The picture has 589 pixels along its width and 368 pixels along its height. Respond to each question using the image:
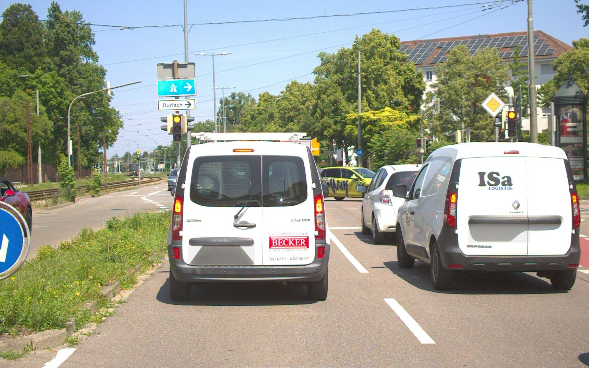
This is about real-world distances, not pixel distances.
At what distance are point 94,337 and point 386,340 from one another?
2.55 m

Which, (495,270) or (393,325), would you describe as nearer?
(393,325)

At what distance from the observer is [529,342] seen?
9200mm

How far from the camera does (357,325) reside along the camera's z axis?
32.6ft

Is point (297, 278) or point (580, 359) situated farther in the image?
point (297, 278)

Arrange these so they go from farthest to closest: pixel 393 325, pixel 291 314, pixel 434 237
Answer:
pixel 434 237 > pixel 291 314 > pixel 393 325

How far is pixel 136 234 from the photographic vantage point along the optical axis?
58.7 feet

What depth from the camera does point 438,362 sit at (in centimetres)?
811

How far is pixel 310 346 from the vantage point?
874 cm

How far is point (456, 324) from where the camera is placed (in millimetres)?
10120

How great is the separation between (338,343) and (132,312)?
9.05ft

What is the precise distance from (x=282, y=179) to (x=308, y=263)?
93cm

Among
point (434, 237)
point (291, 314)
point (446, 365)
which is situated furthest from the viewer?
point (434, 237)

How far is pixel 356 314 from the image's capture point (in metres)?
10.6

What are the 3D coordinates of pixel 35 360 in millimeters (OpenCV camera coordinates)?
(-2113, 1474, 8647)

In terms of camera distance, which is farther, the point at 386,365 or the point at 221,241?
the point at 221,241

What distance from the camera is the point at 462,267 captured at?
39.5 ft

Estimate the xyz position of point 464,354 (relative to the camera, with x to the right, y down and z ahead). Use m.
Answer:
(1.38, 1.39, 8.43)

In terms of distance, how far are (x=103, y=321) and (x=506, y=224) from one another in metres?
4.74

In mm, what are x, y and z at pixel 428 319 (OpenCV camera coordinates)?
(1339, 1356, 10347)

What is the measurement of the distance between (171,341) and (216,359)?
3.21ft

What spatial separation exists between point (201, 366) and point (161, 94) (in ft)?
83.8

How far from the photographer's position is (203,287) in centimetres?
1198
